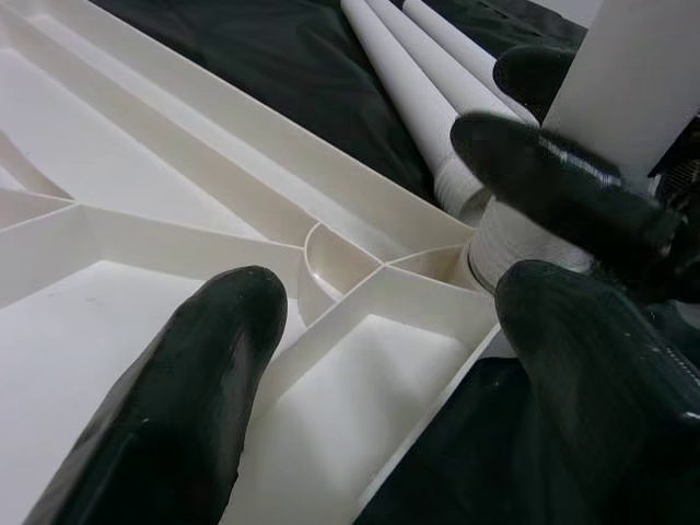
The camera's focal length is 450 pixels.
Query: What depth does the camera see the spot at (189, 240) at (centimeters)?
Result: 20.0 centimeters
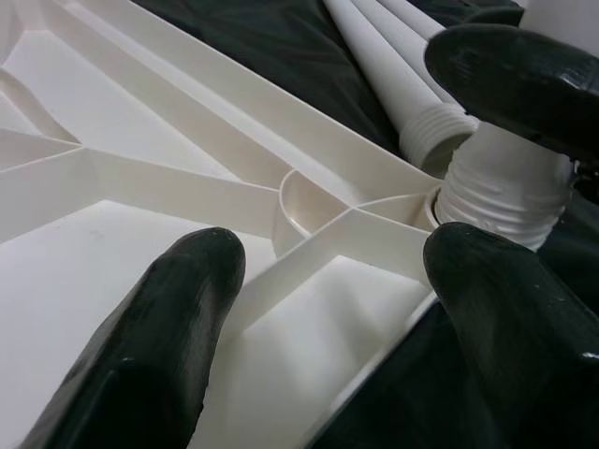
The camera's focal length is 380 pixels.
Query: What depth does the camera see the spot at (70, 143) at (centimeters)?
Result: 18.2 centimeters
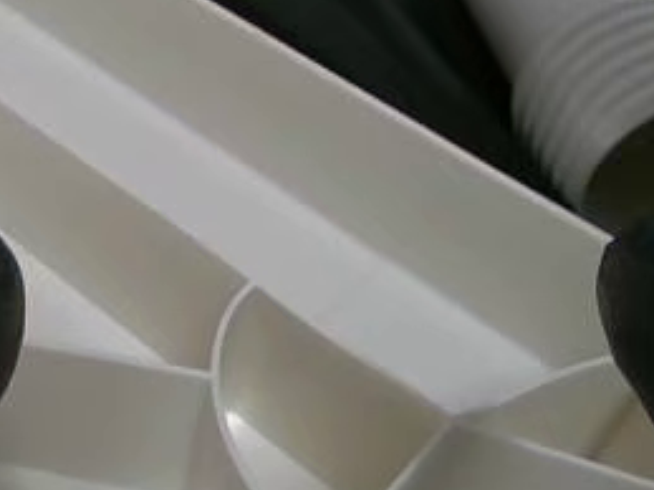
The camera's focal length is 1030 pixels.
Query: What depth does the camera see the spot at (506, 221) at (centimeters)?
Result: 20.2 centimeters
